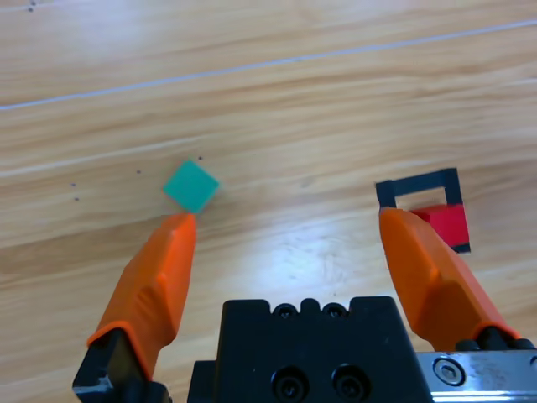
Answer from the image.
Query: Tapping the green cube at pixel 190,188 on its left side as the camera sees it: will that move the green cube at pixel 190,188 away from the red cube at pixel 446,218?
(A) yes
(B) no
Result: B
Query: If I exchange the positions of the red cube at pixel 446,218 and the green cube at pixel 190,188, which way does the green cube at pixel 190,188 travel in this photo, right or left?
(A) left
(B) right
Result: B
